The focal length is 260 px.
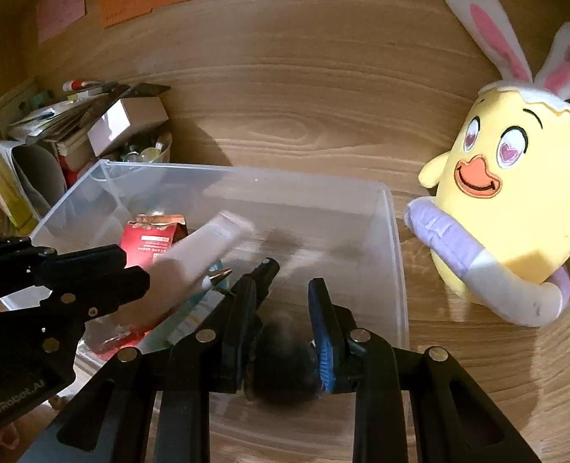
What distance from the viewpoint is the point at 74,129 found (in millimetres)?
206

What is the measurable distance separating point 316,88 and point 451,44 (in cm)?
14.4

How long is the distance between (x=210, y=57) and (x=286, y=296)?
24.1 centimetres

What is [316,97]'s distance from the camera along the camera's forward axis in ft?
0.749

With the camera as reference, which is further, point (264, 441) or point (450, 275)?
point (450, 275)

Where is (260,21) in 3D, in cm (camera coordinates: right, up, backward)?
(-2.1, 19.4, -18.1)

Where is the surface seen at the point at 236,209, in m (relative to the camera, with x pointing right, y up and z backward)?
(-0.039, 0.018, -0.206)

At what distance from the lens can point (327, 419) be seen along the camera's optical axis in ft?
0.425

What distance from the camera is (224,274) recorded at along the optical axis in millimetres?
168

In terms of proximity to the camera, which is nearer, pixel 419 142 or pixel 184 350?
pixel 184 350

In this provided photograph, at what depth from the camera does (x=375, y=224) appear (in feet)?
0.574

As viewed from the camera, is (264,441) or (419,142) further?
(419,142)

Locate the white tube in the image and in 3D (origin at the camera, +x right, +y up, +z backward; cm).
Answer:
[204,250], at (-5.4, -1.3, -16.8)

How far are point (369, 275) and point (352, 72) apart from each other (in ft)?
0.588

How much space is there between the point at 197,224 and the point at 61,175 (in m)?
0.200

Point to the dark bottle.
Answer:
(279,347)

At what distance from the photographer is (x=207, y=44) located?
0.204m

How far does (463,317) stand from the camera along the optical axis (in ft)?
0.563

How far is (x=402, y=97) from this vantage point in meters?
0.205
